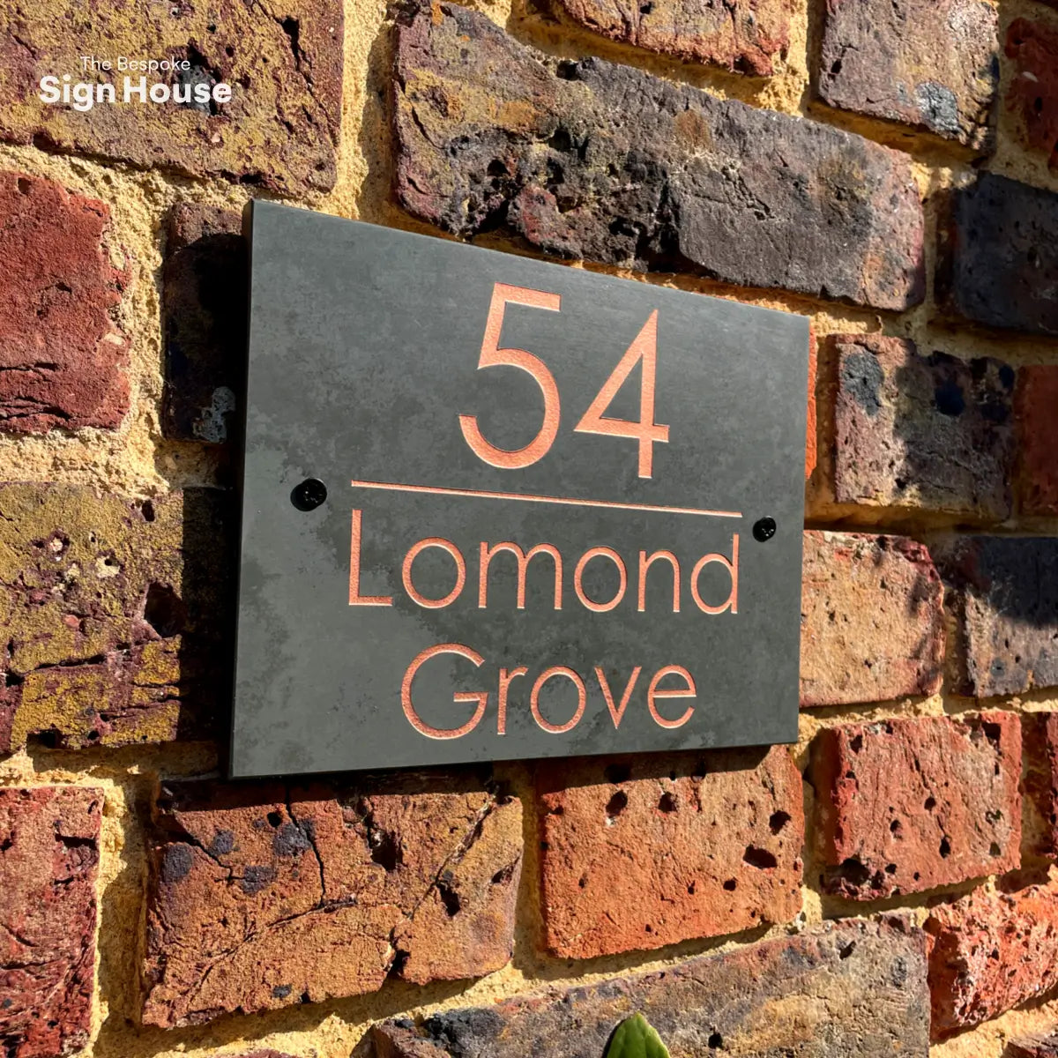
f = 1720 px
What depth would a depth sensor at the camera report for the weathered brick seen at x=324, y=892? Measure in millimetres.
508 millimeters

